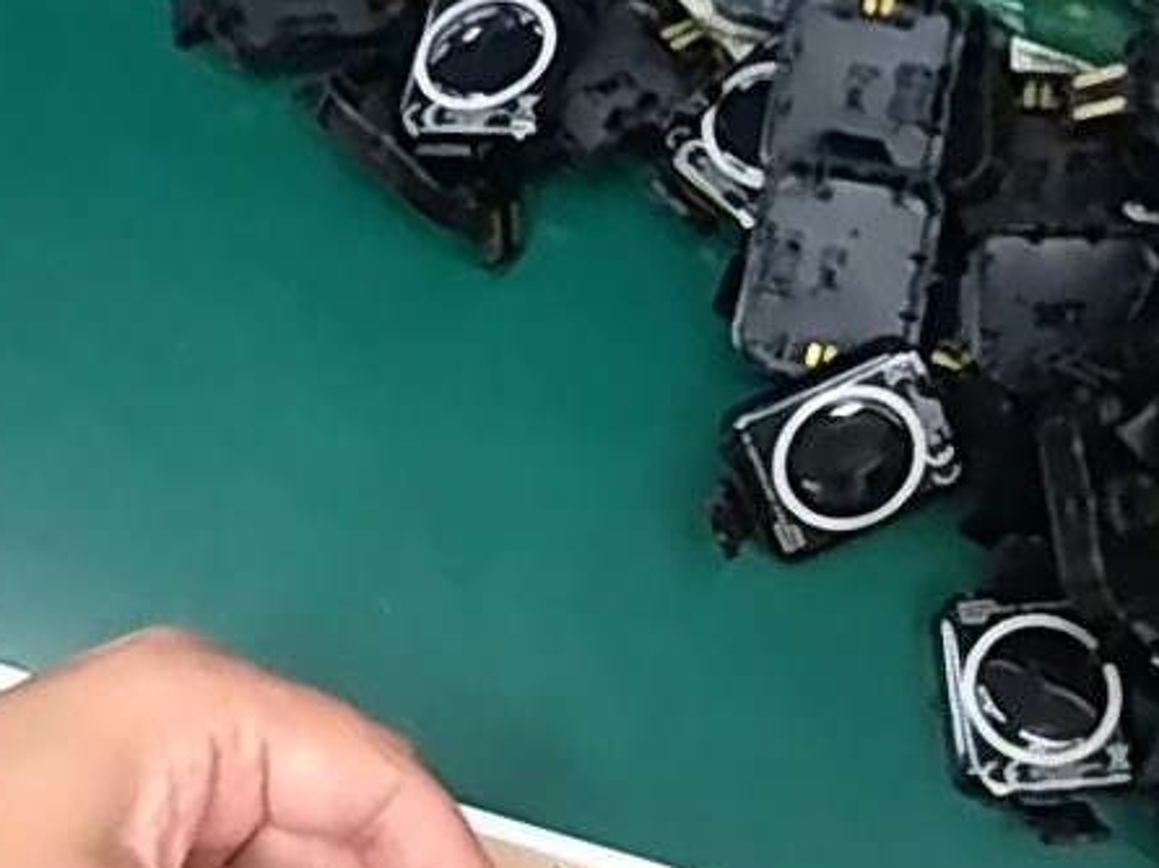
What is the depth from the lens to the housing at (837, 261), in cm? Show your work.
Edges: (739, 274), (934, 274)
Physical size parallel to the image plane ≈ 3.7 cm
Apparent size = 934 − 739 = 195 px
Focal length ≈ 1510 px
Depth = focal length × physical size ÷ apparent size = 1510 × 3.7 ÷ 195 = 28.7 cm
